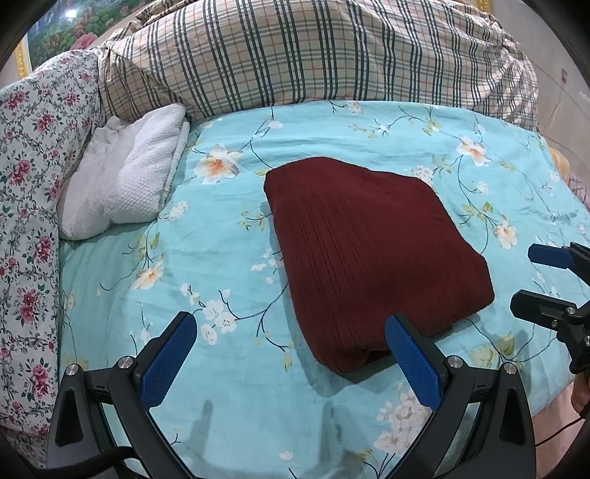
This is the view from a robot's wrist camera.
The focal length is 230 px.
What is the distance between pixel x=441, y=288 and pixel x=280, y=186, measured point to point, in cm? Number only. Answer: 22
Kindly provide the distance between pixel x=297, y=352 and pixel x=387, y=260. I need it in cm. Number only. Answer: 12
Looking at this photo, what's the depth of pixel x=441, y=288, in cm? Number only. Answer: 18
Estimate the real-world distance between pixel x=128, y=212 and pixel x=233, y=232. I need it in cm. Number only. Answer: 21
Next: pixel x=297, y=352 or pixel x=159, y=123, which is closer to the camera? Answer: pixel x=297, y=352
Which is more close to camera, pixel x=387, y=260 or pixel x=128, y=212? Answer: pixel x=387, y=260
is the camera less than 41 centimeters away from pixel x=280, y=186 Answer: Yes
